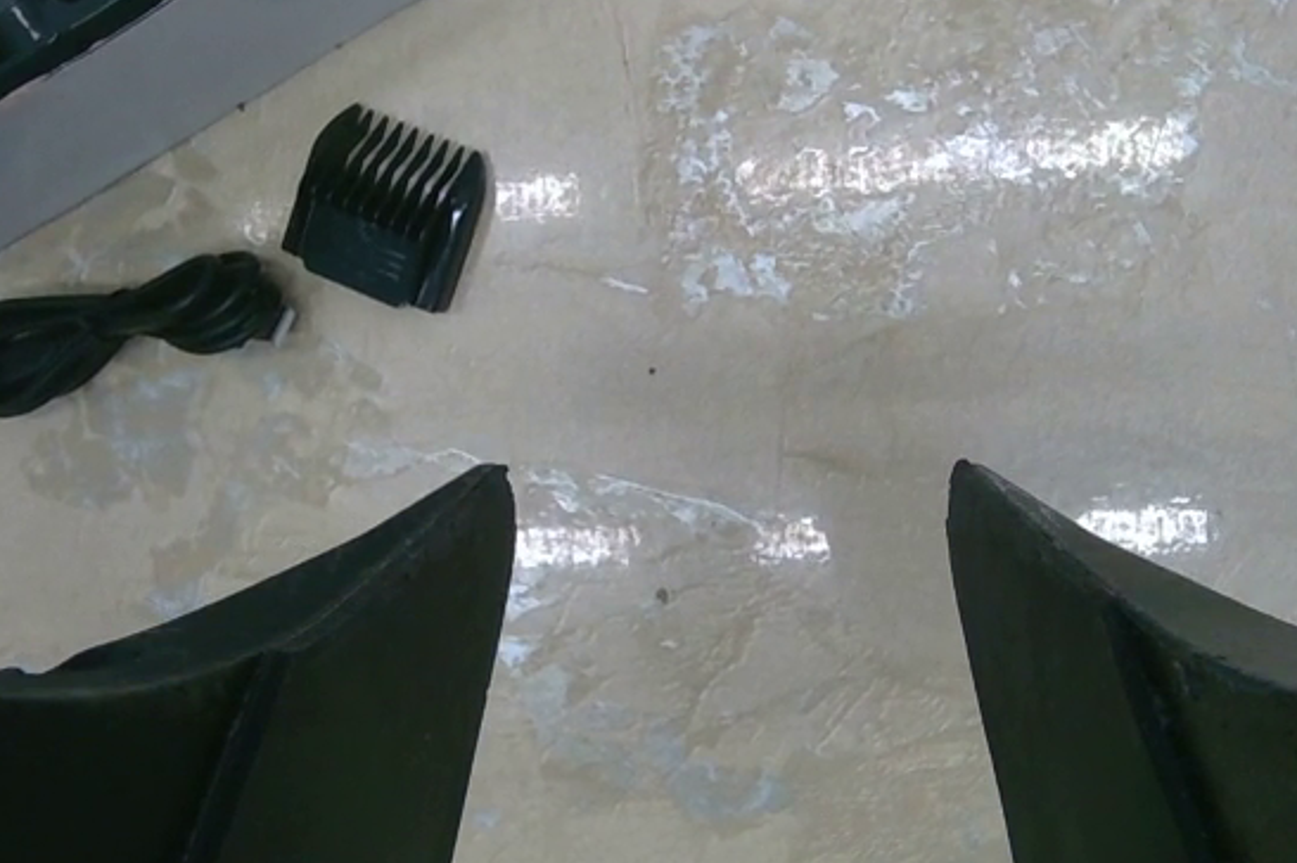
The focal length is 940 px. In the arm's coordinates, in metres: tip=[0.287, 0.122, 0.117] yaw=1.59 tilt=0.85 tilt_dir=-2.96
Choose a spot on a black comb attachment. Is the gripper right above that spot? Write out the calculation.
Black comb attachment: at (394, 193)
Spot straight below the gripper: (800, 422)
Gap right in the image ≈ -0.110 m
Gap up in the image ≈ 0.062 m
Image right, in the arm's axes = (cos(yaw), sin(yaw)) = (cos(1.59), sin(1.59)) = (-0.019, 1.000)
Image up, in the arm's axes = (-sin(yaw), cos(yaw)) = (-1.000, -0.019)
Move = gap right × image right + gap up × image up = -0.110 × (-0.019, 1.000) + 0.062 × (-1.000, -0.019) = (-0.060, -0.111) m
Goal = tip + move = (0.287, 0.122) + (-0.060, -0.111) = (0.227, 0.011) m
Length of the move = √((-0.060)² + (-0.111)²) = 0.126 m
Lined up (within 0.02 m)? 0.126 ≥ 0.02, so no
